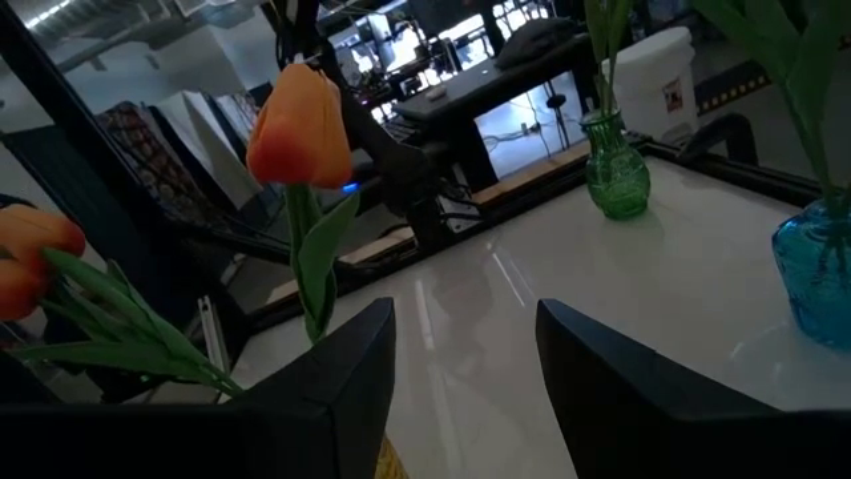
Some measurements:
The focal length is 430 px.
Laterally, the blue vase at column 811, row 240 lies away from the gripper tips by 0.240m to the right.
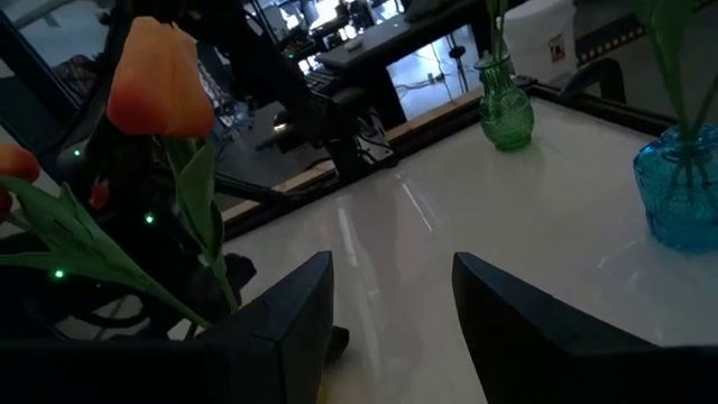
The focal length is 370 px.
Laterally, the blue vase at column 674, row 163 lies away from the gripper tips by 0.228m to the right.
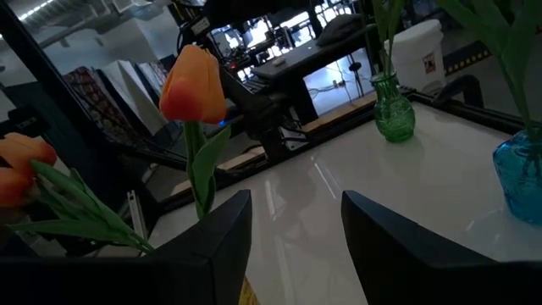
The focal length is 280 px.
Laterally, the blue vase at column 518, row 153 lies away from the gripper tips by 0.241m to the right.
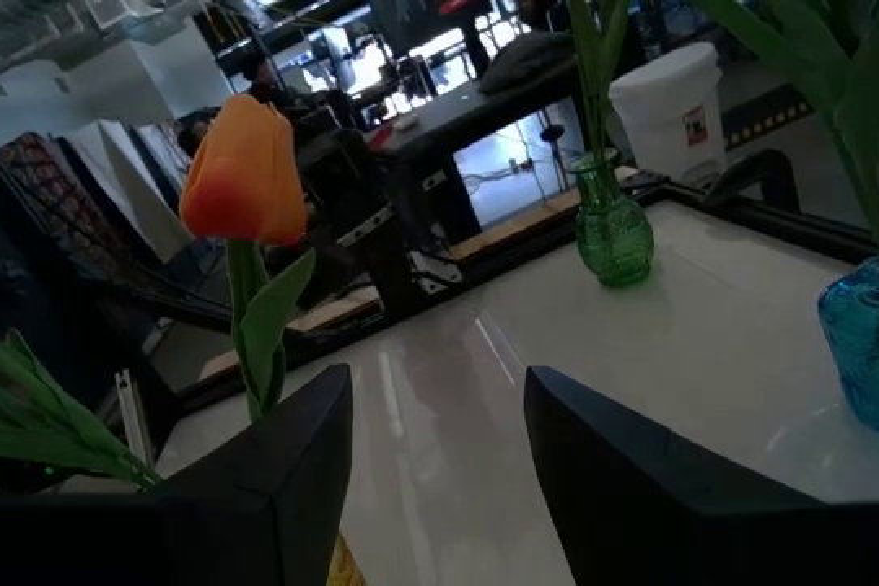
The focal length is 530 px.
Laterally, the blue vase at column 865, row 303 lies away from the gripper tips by 0.242m to the right.
